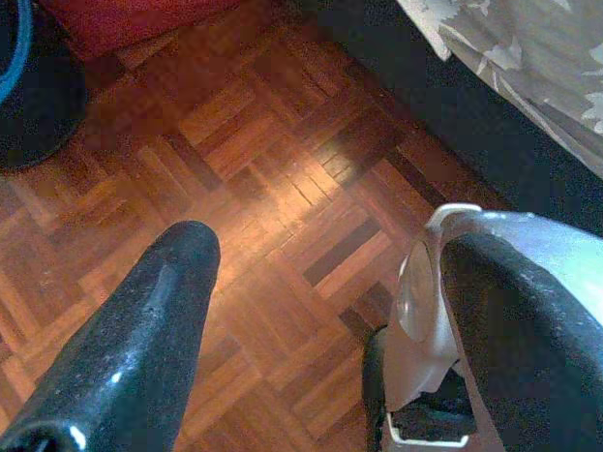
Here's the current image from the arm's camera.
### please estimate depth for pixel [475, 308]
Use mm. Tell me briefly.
Looks like 86 mm.

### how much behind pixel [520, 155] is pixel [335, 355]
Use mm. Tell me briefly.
About 110 mm.

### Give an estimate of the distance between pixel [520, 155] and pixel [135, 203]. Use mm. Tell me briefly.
roughly 530 mm

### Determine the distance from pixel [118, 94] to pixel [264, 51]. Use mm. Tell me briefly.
Around 250 mm.

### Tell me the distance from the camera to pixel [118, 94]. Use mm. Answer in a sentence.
That's 645 mm.

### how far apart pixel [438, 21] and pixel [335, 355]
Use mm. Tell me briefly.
Roughly 420 mm in a straight line.

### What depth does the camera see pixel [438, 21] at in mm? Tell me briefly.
Roughly 383 mm.

